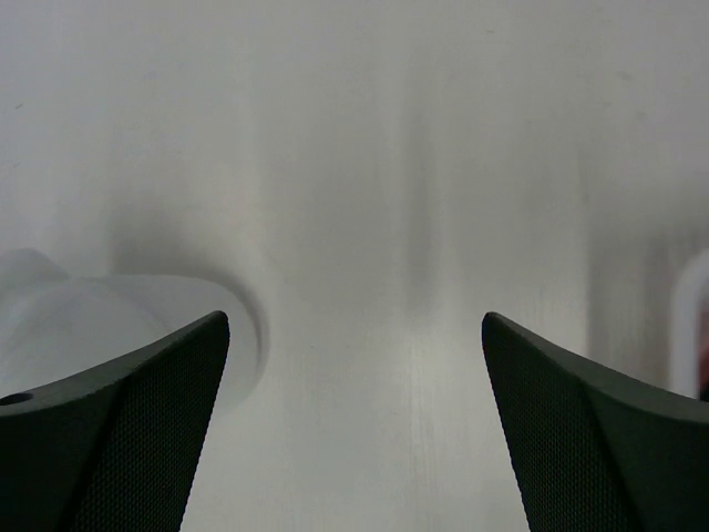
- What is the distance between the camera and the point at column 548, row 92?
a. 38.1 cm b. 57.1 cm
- a.
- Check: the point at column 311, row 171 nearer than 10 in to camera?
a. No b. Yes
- a.
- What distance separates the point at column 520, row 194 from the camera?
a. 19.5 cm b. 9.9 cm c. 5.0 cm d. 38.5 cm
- d.
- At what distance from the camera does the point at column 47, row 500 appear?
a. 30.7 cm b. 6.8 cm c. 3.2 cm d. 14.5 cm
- b.
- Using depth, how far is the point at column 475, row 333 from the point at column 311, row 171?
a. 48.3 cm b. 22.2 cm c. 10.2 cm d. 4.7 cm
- b.
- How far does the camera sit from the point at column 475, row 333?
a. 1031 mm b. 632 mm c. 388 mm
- c.
